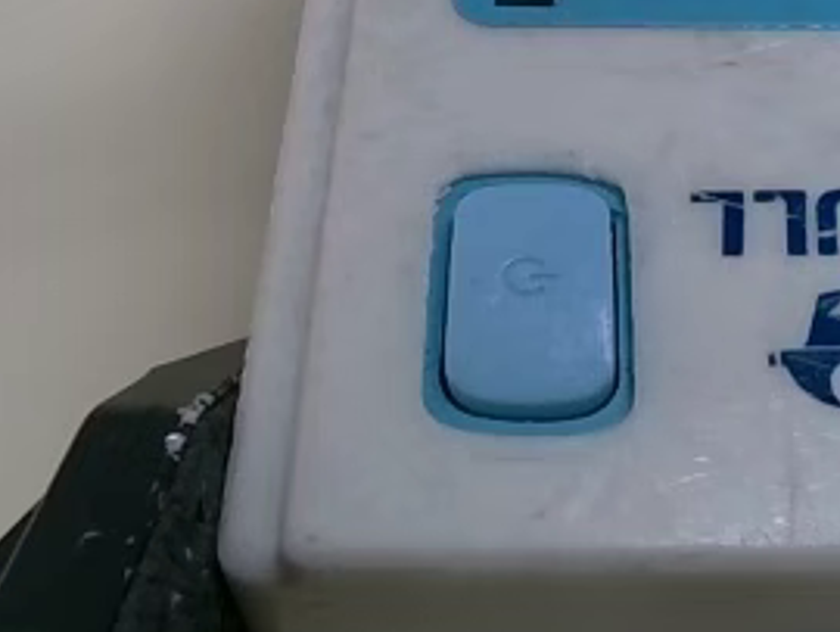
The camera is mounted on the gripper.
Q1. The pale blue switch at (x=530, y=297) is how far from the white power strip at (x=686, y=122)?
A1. roughly 1.8 cm

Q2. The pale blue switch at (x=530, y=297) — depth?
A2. 7.8 cm or so.

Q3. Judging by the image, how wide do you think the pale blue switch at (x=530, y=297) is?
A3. Roughly 1.1 cm.

